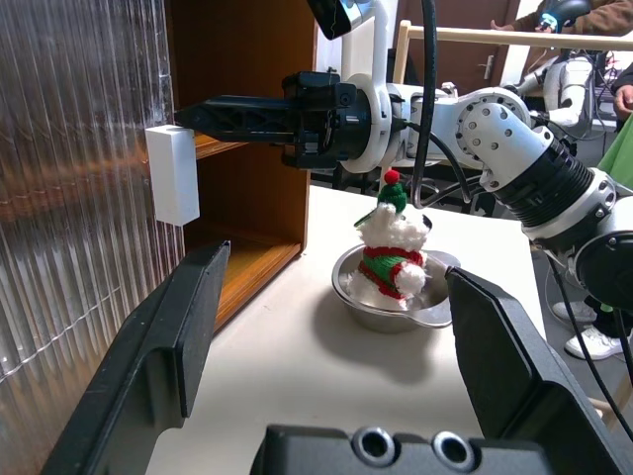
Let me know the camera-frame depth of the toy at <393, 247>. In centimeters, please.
35.9 centimeters
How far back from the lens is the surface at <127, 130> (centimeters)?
20.1 centimeters
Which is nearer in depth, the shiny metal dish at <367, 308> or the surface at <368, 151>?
the surface at <368, 151>
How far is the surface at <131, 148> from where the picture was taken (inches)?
8.1 inches
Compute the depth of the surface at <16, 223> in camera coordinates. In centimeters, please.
16.1 centimeters
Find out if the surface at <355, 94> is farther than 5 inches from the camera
yes
